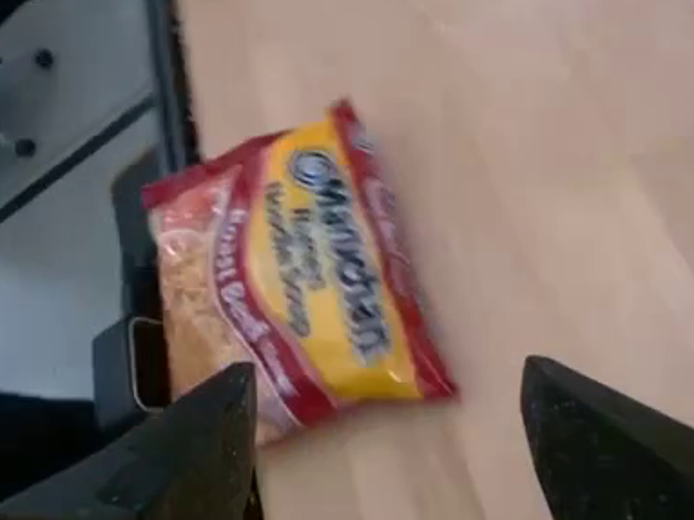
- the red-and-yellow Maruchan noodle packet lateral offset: Left 3 cm
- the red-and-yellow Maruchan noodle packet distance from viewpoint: 23 cm
